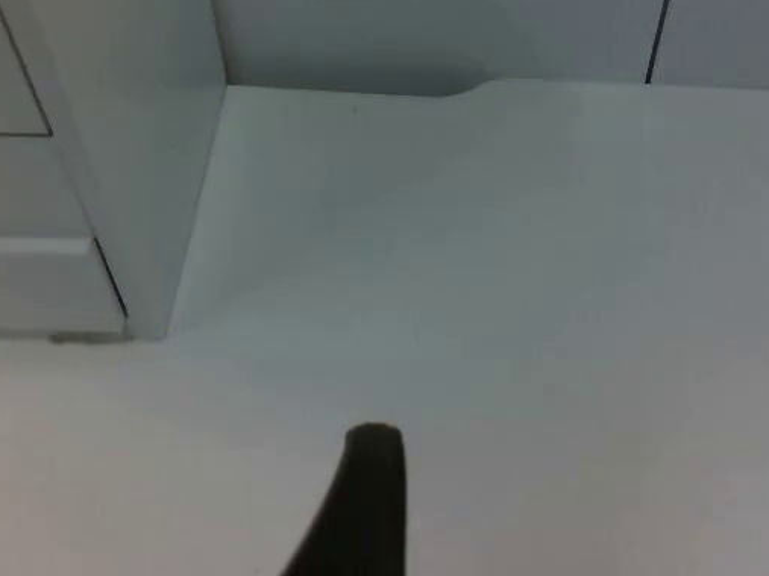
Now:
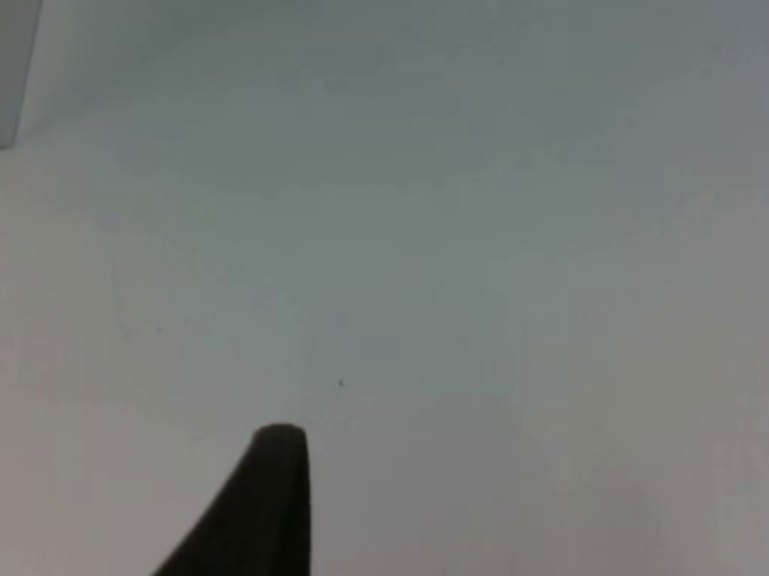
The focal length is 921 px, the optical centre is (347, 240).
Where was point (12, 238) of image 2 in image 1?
[156, 441]
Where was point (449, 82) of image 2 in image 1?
[600, 311]
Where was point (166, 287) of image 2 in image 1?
[296, 518]
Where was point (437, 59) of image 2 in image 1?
[589, 282]
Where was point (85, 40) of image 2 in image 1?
[242, 224]
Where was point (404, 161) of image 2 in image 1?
[547, 400]
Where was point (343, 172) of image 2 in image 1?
[483, 404]
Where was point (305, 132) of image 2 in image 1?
[447, 353]
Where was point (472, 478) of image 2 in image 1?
out of view
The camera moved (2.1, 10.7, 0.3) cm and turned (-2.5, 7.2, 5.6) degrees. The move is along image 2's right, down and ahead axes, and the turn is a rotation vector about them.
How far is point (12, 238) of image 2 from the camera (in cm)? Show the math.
Same point in image 1: (156, 441)
Lens distortion: small
Without the rotation = (156, 441) rotated by (2.5, -7.2, -5.6) degrees = (53, 429)
Shift in y = 429 - 238 = 191 px
Pixels from centre = 429 - 240 = 189 px
Depth = (focal length * move down - pixels from centre * move ahead) / shift = (921 * 10.7 - 189 * 0.3) / 191 = (9854.7 - 56.7) / 191 = 9798 / 191 = 51.3 cm
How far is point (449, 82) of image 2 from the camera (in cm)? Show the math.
Same point in image 1: (600, 311)
Lens distortion: small
Without the rotation = (600, 311) rotated by (2.5, -7.2, -5.6) degrees = (482, 251)
Shift in y = 251 - 82 = 169 px
Pixels from centre = 251 - 240 = 11 px
Depth = (focal length * move down - pixels from centre * move ahead) / shift = (921 * 10.7 - 11 * 0.3) / 169 = (9854.7 - 3.3) / 169 = 9851.4 / 169 = 58.3 cm
